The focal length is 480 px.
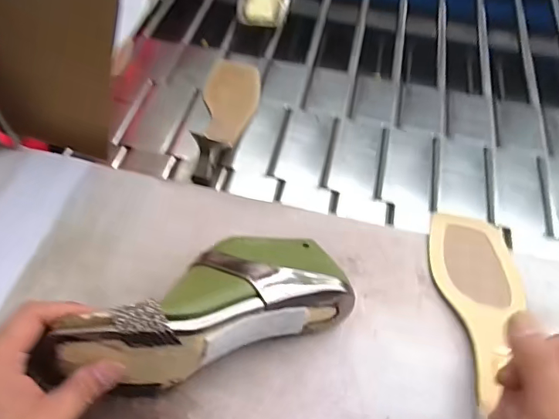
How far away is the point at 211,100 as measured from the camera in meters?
0.64

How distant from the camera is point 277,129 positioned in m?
0.62

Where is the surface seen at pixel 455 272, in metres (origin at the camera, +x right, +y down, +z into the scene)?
(0.157, 0.056, 0.450)

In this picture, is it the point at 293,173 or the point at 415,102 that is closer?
the point at 293,173

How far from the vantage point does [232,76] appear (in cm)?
67.4

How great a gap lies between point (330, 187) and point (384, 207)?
65 millimetres

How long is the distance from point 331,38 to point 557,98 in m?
0.49

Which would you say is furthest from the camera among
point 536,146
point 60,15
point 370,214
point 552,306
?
point 536,146

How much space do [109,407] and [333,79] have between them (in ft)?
1.70

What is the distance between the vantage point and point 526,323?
0.31 m

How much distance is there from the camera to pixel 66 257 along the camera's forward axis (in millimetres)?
421

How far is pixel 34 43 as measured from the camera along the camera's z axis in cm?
39.4

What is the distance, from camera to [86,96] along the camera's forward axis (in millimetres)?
433

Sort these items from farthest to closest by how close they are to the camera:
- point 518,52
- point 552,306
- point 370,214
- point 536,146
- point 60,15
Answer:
point 518,52
point 536,146
point 370,214
point 552,306
point 60,15

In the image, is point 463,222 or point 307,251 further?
point 463,222

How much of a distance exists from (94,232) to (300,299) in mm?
210

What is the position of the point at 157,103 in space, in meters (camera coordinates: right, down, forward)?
(-0.165, -0.143, 0.636)

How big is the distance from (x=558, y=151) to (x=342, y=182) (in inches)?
11.45

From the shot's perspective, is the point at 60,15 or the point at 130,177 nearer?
the point at 60,15

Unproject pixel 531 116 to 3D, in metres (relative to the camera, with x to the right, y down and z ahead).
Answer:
(0.340, -0.126, 0.690)

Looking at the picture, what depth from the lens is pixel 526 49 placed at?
2.597 ft

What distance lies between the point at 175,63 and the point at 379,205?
0.37 m

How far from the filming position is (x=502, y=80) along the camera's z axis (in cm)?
73.8
